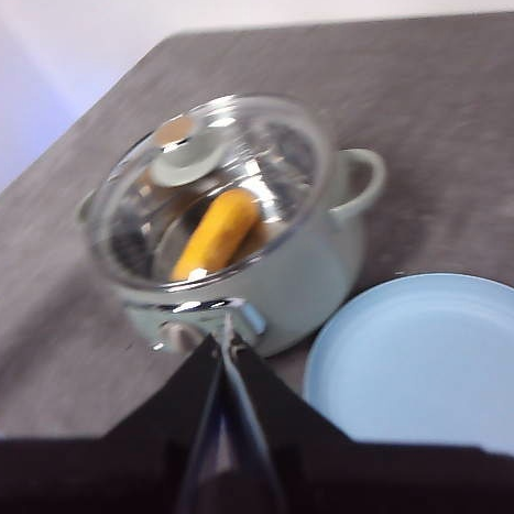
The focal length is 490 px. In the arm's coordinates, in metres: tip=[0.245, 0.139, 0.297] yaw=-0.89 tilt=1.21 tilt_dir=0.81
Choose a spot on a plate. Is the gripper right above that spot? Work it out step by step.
Plate: pixel (436, 365)
Where the gripper would land: below the picture
Offset right in the picture ≈ 0.085 m
Offset up in the picture ≈ 0.142 m
Picture right, in the arm's axes = (cos(yaw), sin(yaw)) = (cos(-0.89), sin(-0.89)) = (0.629, -0.777)
Picture up, in the arm's axes = (-sin(yaw), cos(yaw)) = (0.777, 0.629)
Move = offset right · picture right + offset up · picture up = 0.085 · (0.629, -0.777) + 0.142 · (0.777, 0.629) = (0.164, 0.023) m
Target = tip + move = (0.245, 0.139) + (0.164, 0.023) = (0.409, 0.162) m
Distance to move = √(0.164² + 0.023²) = 0.166 m
Lined up (within 0.02 m)? 0.166 ≥ 0.02, so no
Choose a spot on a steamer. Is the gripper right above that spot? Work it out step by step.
Steamer: pixel (232, 239)
Where the gripper would land: below the picture
Offset right in the picture ≈ -0.060 m
Offset up in the picture ≈ 0.275 m
Picture right, in the arm's axes = (cos(yaw), sin(yaw)) = (cos(-0.89), sin(-0.89)) = (0.629, -0.777)
Picture up, in the arm's axes = (-sin(yaw), cos(yaw)) = (0.777, 0.629)
Move = offset right · picture right + offset up · picture up = -0.060 · (0.629, -0.777) + 0.275 · (0.777, 0.629) = (0.176, 0.220) m
Target = tip + move = (0.245, 0.139) + (0.176, 0.220) = (0.421, 0.359) m
Distance to move = √(0.176² + 0.220²) = 0.282 m
Lined up (within 0.02 m)? 0.282 ≥ 0.02, so no
